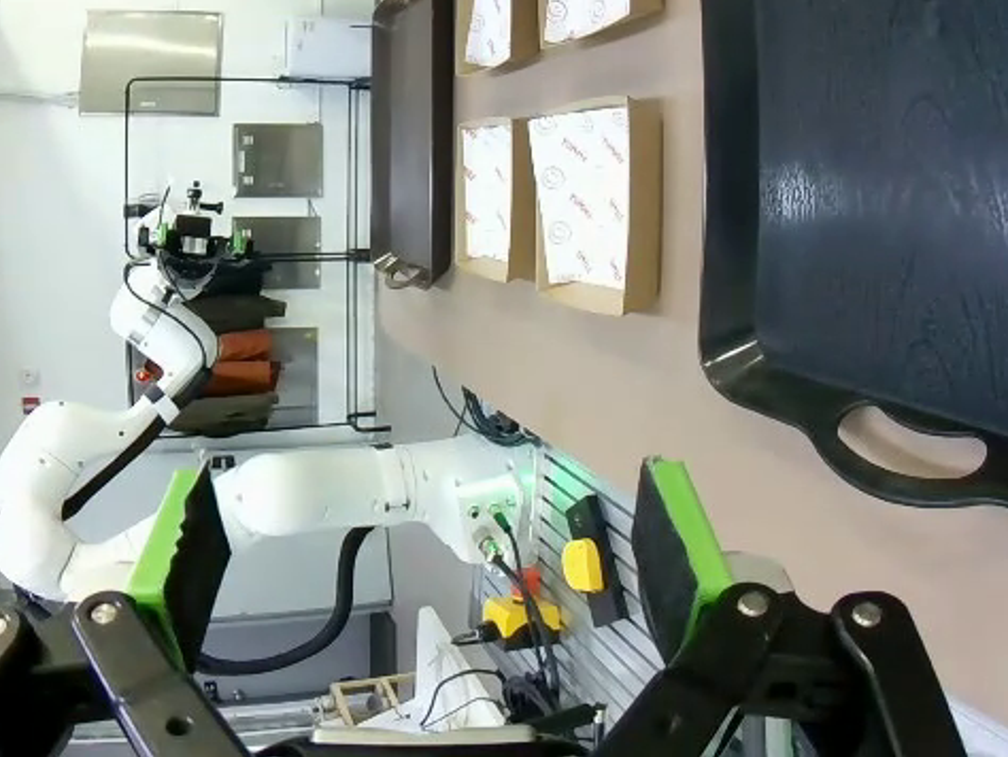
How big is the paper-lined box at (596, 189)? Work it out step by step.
Actual span ≈ 14.6 cm
Edges: (594, 101), (600, 311)
Apparent span = sqrt((600 - 594)^2 + (311 - 101)^2) = 210 px
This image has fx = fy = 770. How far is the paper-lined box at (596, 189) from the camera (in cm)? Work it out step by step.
Distance from the camera = focal length * actual span / apparent span = 770 * 14.6 / 210 = 53.5 cm
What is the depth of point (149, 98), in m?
3.968
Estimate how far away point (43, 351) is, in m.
3.837
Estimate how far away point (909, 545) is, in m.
0.293
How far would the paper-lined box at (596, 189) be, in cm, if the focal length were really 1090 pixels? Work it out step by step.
Distance from the camera = focal length * actual span / apparent span = 1090 * 14.6 / 210 = 75.8 cm
